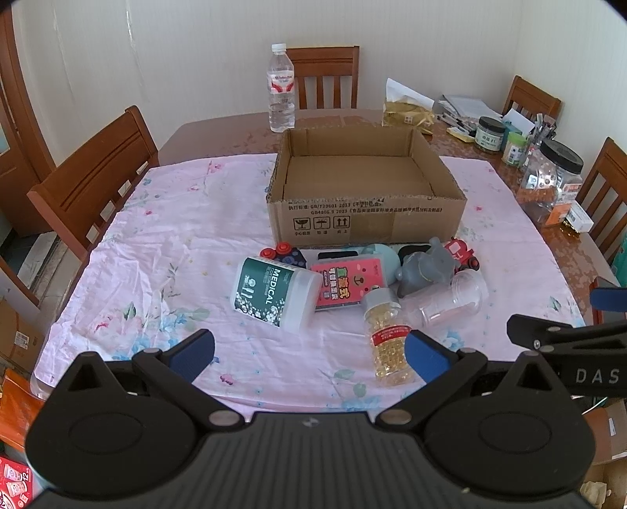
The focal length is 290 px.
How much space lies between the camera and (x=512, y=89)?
1.09m

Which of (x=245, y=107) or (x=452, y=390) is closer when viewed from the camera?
(x=452, y=390)

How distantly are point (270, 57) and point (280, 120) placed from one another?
32.07 inches

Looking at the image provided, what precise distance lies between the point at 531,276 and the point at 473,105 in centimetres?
126.3

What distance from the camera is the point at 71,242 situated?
42.7 cm

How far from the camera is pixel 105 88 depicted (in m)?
1.08

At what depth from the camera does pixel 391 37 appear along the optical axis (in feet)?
3.43

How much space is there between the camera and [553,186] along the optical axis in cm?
35.5

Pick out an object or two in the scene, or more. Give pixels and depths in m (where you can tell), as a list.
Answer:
- empty cardboard box [368,219]: 0.347 m
- pink card pack [347,283]: 0.315 m
- capsule bottle [386,334]: 0.251 m
- small dark toy car [284,252]: 0.345 m
- pink floral cloth [188,234]: 0.407 m
- clear jar [447,299]

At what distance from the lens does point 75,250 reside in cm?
43.9

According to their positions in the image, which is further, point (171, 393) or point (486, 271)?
point (486, 271)

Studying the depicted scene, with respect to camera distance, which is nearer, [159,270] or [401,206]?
[401,206]

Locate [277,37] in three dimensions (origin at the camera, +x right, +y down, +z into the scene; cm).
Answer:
(-15.3, -104.5, 104.9)

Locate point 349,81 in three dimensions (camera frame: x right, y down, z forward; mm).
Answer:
(186, -867, 1191)

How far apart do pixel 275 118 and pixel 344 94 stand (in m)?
0.81

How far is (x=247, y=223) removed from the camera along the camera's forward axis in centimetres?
42.1

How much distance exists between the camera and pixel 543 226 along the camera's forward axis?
399 mm

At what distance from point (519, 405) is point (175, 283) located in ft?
1.22
